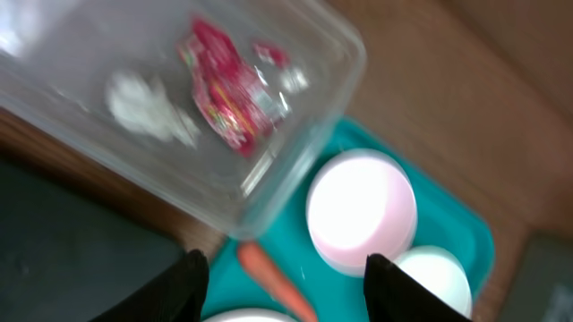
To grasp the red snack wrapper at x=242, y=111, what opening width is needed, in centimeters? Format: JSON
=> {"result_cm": 6.6}
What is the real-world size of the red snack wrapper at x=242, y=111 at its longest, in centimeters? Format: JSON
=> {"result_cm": 12.0}
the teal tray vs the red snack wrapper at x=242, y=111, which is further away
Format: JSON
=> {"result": "teal tray"}
